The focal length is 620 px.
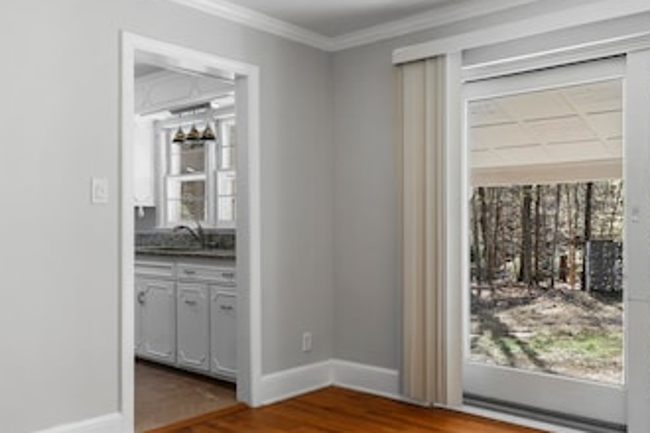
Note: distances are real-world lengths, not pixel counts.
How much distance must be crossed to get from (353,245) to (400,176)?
68 centimetres

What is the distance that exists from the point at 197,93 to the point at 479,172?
2750mm

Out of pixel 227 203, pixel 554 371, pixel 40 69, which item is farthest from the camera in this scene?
pixel 227 203

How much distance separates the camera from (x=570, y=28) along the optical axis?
340cm

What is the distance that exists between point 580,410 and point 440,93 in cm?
206

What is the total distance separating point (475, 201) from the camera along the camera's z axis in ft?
13.0

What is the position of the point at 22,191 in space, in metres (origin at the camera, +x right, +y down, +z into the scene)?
(-1.44, -0.12, 3.00)

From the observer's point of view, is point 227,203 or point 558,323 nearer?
point 558,323

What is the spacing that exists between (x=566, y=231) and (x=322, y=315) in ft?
6.05

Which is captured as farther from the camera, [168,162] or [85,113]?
[168,162]

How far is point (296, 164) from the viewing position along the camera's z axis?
14.4ft

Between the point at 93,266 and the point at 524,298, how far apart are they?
2510mm

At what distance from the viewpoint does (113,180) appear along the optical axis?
335 centimetres

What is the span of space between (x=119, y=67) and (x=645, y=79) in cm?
280

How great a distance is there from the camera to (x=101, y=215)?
3295mm

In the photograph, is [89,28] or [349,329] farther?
[349,329]

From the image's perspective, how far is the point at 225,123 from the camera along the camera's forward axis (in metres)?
5.62

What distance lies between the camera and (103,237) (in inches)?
130

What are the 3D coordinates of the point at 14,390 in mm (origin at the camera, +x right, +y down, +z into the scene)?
(-1457, 822, 2953)

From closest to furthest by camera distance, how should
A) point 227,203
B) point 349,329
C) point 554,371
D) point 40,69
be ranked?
point 40,69 → point 554,371 → point 349,329 → point 227,203

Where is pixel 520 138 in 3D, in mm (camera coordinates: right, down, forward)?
(1216, -481, 3772)

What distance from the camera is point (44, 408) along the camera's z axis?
305 centimetres

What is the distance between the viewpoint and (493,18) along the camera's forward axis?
3.72 metres
